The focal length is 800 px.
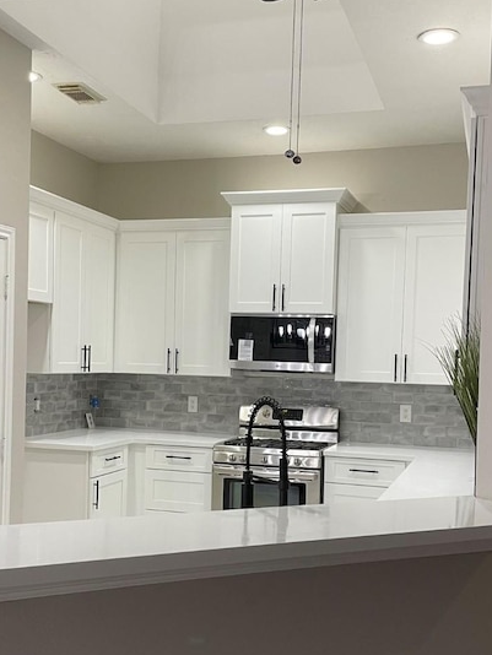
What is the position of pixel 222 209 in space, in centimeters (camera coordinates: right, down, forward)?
(-17, -88, 608)

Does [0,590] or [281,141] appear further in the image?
[281,141]

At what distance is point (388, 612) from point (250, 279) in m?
3.63

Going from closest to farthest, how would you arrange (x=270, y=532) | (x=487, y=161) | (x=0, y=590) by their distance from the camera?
(x=0, y=590), (x=270, y=532), (x=487, y=161)

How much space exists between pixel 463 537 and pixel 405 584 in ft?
0.78

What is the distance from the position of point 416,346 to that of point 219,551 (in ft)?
12.3

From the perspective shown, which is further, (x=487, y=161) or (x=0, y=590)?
(x=487, y=161)

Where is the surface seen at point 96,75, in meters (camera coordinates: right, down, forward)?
(-0.82, -1.37, 4.50)

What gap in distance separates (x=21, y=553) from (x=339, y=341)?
3.97m

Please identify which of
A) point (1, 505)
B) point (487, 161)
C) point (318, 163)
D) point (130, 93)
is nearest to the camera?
point (487, 161)

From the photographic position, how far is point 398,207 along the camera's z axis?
18.5 ft

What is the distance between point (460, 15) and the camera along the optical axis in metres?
3.53

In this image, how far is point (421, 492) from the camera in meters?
3.06

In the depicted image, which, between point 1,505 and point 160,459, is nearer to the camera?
point 1,505

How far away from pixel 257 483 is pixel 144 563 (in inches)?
141

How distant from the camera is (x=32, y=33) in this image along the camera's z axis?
389cm

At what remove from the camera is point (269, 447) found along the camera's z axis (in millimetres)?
5377

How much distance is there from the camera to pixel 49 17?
3.99 meters

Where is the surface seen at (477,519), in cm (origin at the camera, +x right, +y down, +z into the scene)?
(59, 49, 201)

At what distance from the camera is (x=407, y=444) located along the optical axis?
5494mm

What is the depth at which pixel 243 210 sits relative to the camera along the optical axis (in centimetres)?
552

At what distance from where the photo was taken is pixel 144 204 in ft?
20.5

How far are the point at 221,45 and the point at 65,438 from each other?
2.73 meters
